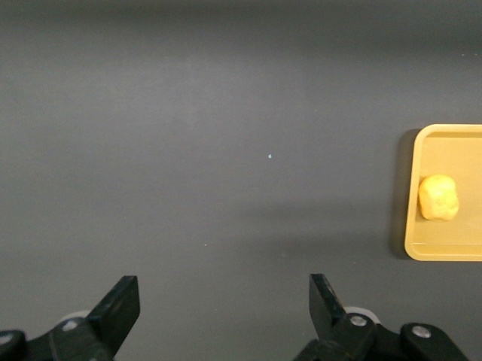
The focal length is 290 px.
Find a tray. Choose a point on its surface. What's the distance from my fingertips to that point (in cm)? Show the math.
Where the fingertips would meet: pixel (225, 293), depth ≈ 16.4 cm
Tray: pixel (447, 150), depth ≈ 56.3 cm
Ahead = object depth − fingertip depth = 56.3 − 16.4 = 39.9 cm
Right of the fingertips ≈ 40.8 cm
Down from the fingertips ≈ -12.8 cm
Straight-line distance = √(ahead² + right² + down²) = √(39.9² + 40.8² + (-12.8)²) = 58.5 cm
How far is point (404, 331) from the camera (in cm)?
9.9
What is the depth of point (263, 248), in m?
0.596
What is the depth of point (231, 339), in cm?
62.8
